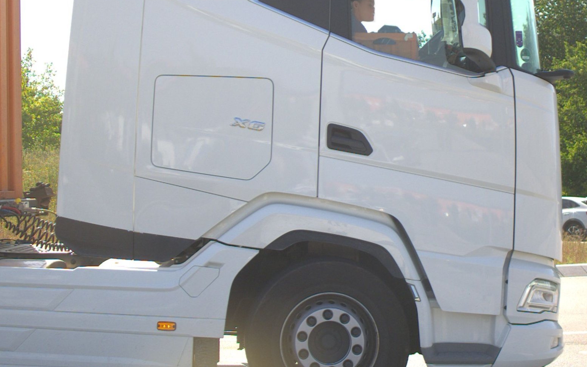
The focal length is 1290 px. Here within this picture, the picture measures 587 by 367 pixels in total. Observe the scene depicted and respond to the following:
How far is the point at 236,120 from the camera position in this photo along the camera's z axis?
7576mm

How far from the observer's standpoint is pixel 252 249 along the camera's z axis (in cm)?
849

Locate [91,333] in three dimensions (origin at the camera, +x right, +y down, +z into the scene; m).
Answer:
(-1.20, 0.88, 7.66)

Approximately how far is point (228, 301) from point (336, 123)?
1214 mm

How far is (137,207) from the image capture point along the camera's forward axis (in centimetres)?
768

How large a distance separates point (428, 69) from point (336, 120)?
61 cm

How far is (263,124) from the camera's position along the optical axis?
7577 mm

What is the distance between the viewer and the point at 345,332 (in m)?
7.58

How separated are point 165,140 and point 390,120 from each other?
1329 millimetres

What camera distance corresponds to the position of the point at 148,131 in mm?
7627

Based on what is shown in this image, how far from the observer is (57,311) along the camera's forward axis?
25.1 feet

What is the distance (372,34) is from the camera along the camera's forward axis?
7588mm

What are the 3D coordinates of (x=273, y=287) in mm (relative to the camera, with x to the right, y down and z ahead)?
(-115, 603, 7548)

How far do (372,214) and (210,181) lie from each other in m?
0.97

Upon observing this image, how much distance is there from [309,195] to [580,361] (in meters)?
3.70

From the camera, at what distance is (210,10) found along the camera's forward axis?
300 inches

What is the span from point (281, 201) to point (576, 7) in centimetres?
6791

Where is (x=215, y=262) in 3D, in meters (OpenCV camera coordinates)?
(-0.50, 0.51, 8.37)
